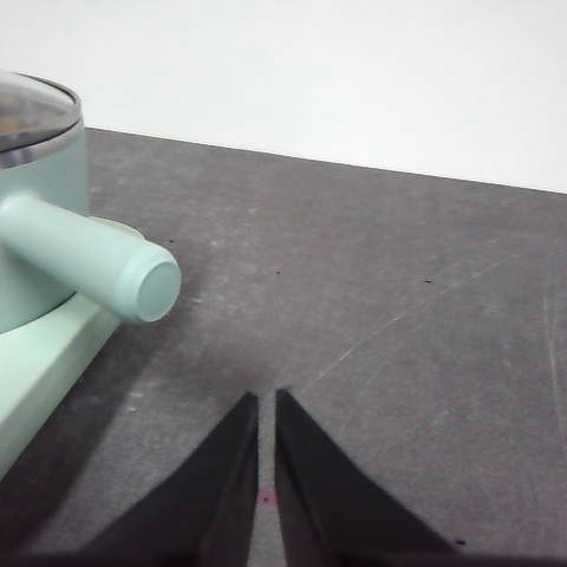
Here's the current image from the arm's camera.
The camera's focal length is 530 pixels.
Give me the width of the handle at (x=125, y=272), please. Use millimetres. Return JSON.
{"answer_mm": 28}
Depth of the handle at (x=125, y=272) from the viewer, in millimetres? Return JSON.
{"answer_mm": 193}
